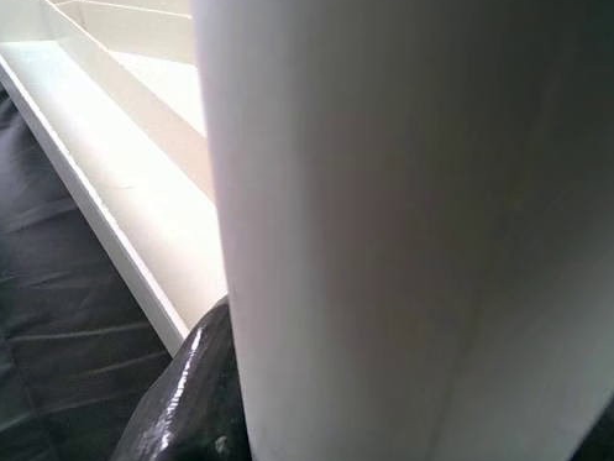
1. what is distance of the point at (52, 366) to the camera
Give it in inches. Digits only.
6.4
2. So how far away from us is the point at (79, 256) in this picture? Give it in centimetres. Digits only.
20.1
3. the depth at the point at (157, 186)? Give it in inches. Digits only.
8.7
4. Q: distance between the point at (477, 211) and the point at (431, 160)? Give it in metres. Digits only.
0.006
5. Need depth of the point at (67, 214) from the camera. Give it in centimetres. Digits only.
22.0
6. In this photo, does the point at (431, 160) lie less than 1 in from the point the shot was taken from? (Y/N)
N
